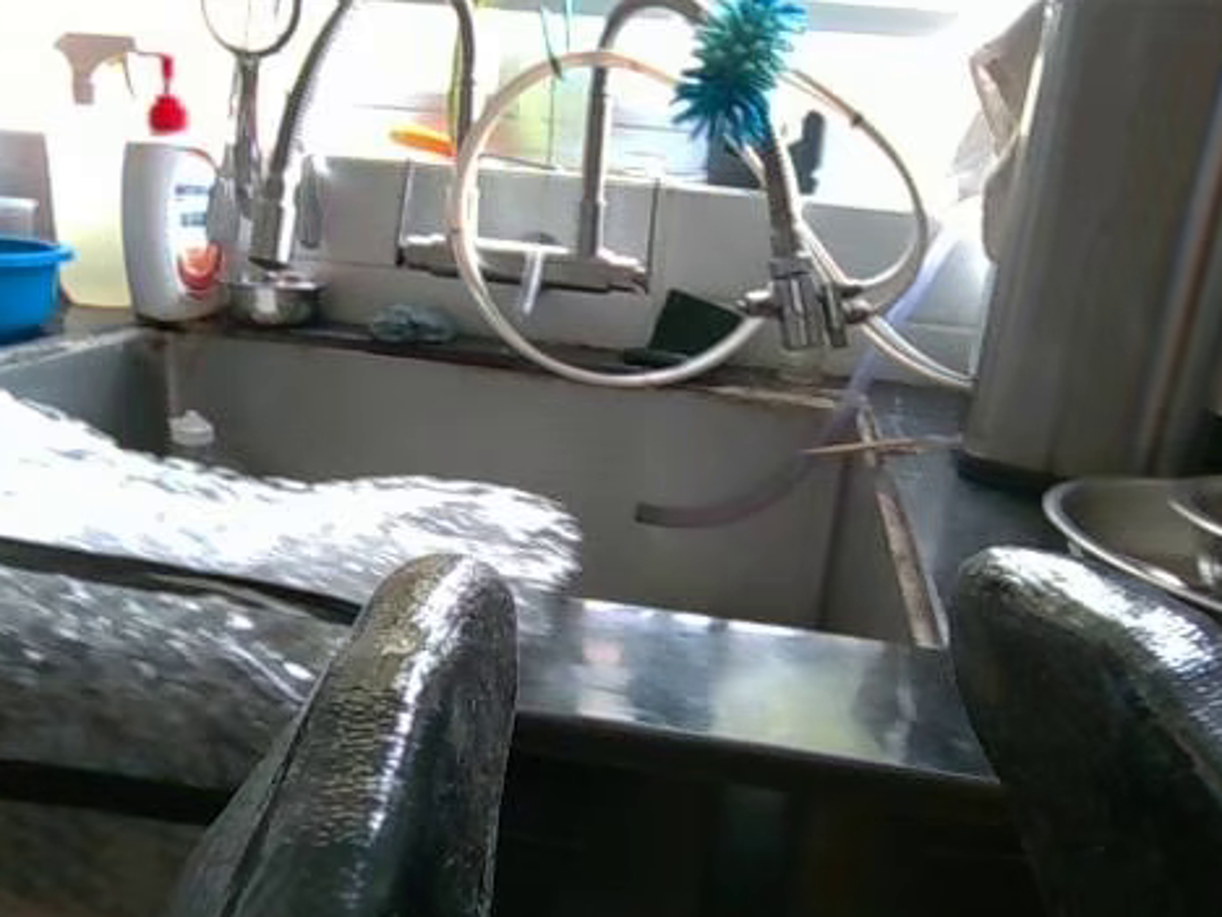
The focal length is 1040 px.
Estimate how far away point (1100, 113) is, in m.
0.482
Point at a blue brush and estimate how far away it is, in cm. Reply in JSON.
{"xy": [742, 48], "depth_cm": 56.9}
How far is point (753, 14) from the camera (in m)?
0.572
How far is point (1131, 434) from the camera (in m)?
0.500
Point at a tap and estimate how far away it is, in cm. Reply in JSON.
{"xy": [278, 212], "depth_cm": 60.7}
